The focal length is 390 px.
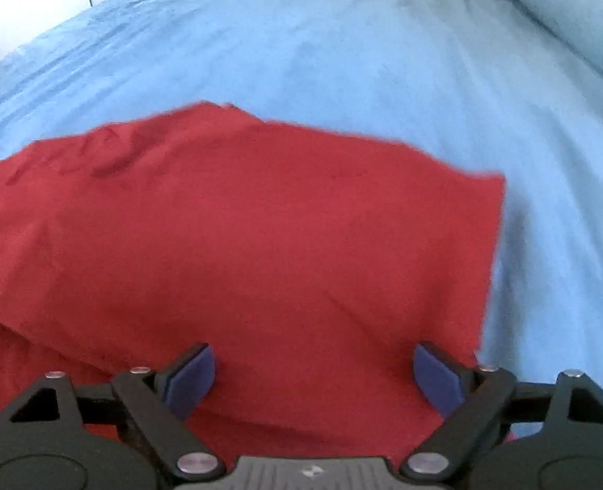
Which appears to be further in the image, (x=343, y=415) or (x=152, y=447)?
(x=343, y=415)

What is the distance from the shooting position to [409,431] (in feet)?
0.42

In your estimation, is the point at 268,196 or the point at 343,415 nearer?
the point at 343,415

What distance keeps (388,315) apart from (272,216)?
3.40 inches

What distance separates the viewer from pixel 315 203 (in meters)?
0.22

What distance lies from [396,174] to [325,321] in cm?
11.3

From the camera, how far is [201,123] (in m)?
0.30

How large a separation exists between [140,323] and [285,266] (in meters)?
0.08

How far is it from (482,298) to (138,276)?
0.18 m

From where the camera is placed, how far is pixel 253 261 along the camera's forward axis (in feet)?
0.63

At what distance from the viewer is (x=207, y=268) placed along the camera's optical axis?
194 millimetres

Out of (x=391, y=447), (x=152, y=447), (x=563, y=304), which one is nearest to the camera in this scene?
(x=152, y=447)

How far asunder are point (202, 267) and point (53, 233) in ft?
0.40

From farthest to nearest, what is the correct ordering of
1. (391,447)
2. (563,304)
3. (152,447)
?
(563,304)
(391,447)
(152,447)

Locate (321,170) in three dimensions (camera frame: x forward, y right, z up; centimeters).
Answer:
(24.5, 1.2, 4.8)

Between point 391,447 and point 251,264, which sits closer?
point 391,447

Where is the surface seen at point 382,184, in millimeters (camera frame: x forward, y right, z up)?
(229, 49, 37)

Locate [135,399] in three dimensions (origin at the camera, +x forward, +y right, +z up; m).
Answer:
(0.078, -0.038, -0.035)

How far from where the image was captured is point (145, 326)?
17.7 centimetres

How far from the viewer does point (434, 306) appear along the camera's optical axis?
17.3 cm

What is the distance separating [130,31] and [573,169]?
0.76m

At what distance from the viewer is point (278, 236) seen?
202mm

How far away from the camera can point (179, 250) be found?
0.20m
